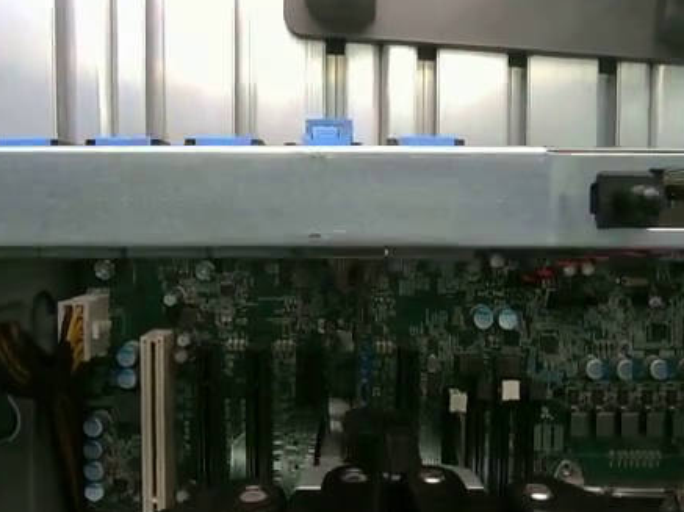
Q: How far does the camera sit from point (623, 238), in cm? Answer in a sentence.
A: Seen from the camera, point (623, 238) lies at a depth of 10.2 centimetres.
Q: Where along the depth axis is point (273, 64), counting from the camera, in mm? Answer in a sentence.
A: The estimated depth of point (273, 64) from the camera is 267 millimetres.
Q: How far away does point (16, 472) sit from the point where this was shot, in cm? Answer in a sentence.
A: Point (16, 472) has a depth from the camera of 22.6 centimetres.
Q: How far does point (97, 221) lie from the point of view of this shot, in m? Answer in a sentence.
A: The z-distance from the camera to point (97, 221) is 0.102 metres.
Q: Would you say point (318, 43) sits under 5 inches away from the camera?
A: No.
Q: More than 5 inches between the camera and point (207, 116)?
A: Yes.
